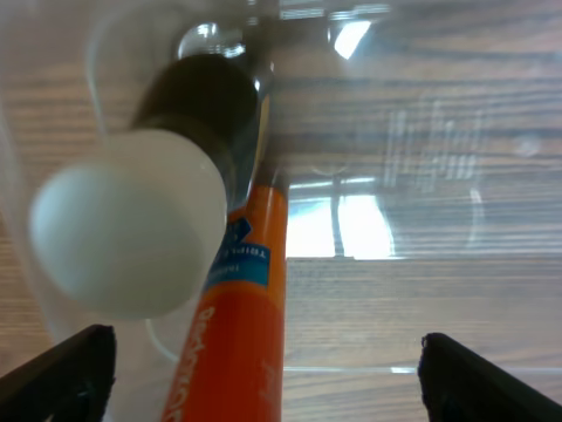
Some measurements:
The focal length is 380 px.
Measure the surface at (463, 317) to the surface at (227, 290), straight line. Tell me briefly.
Looks like 15.4 centimeters.

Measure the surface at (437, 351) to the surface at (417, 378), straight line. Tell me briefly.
Looks like 16.2 centimeters.

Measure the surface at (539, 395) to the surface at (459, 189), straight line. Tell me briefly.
Looks like 12.5 centimeters.

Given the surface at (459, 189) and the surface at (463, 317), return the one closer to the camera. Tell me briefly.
Looks like the surface at (459, 189).

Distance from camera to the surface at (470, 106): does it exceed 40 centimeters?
No

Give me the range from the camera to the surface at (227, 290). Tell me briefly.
Around 11.1 centimeters.

